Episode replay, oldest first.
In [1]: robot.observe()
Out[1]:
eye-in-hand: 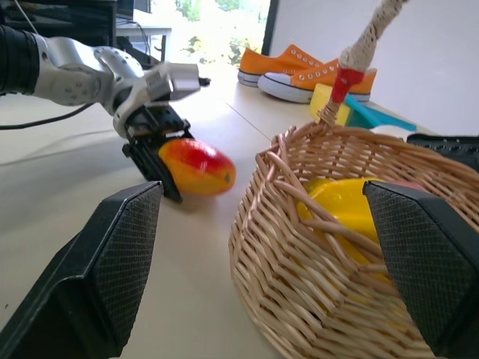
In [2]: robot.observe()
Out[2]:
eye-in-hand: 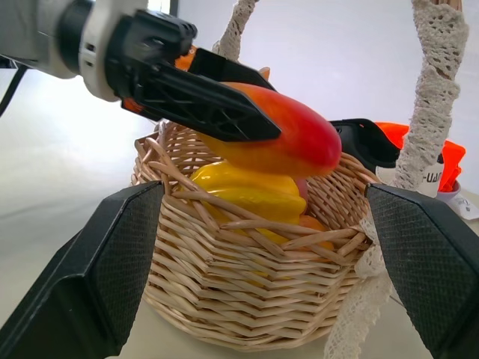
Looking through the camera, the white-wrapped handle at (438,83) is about 125mm away.
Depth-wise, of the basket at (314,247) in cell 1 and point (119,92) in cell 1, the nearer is the basket at (314,247) in cell 1.
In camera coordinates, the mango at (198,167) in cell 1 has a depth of 284mm.
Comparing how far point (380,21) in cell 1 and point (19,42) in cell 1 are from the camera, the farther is point (19,42) in cell 1.
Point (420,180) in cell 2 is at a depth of 138mm.
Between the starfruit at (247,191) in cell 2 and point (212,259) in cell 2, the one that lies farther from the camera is the starfruit at (247,191) in cell 2.
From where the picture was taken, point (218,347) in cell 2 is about 193mm away.
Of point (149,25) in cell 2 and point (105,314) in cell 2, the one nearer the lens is point (105,314) in cell 2.
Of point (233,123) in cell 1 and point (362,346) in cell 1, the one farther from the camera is point (233,123) in cell 1.
